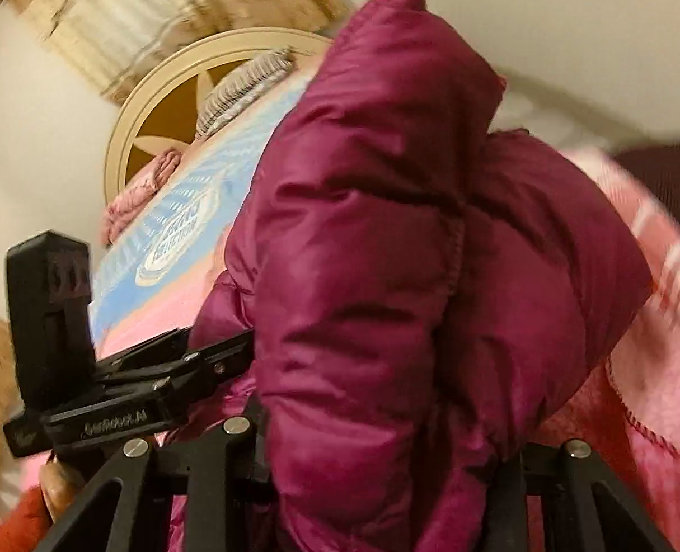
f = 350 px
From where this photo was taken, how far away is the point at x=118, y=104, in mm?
1662mm
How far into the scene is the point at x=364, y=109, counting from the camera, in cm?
7.6cm
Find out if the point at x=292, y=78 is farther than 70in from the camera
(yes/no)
No
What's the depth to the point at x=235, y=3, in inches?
55.3in
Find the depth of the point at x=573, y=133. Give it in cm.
109.1cm
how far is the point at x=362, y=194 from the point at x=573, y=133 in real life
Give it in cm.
151.2cm
